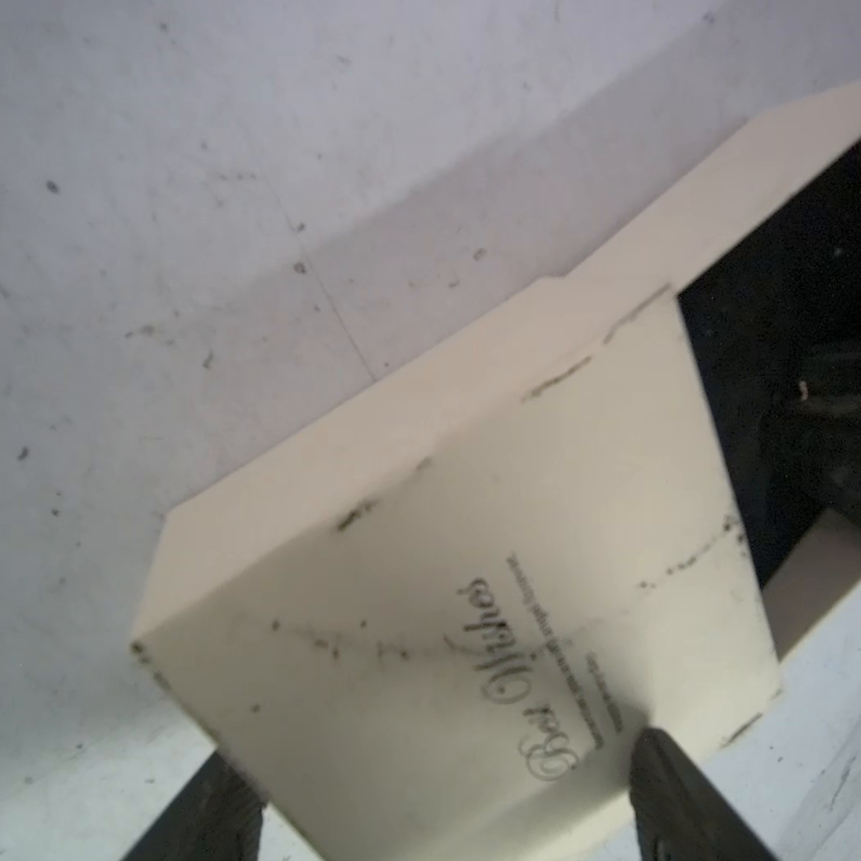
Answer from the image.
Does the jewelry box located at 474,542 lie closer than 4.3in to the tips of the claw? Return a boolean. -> True
